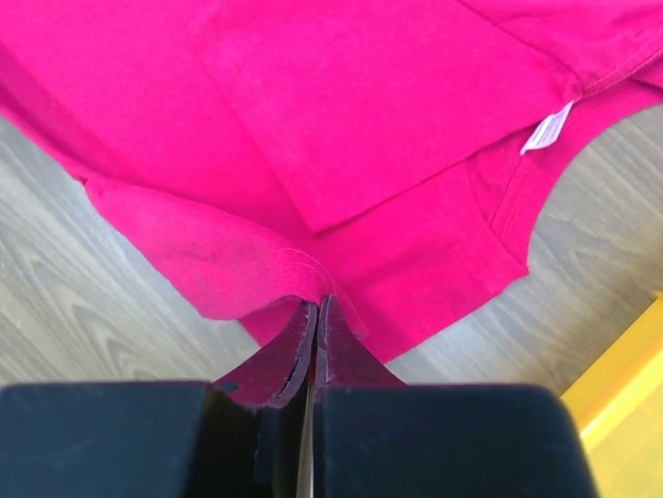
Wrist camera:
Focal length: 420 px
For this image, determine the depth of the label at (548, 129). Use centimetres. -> approximately 25.5 cm
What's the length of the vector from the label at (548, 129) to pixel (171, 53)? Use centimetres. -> approximately 25.4 cm
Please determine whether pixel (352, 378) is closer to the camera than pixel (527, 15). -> yes
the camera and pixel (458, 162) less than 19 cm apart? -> no
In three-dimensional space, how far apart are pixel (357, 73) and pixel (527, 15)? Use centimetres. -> approximately 11.3 cm
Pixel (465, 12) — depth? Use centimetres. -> approximately 27.2 cm
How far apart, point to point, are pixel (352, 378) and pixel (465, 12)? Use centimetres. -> approximately 27.6 cm
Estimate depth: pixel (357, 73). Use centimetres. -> approximately 27.8 cm
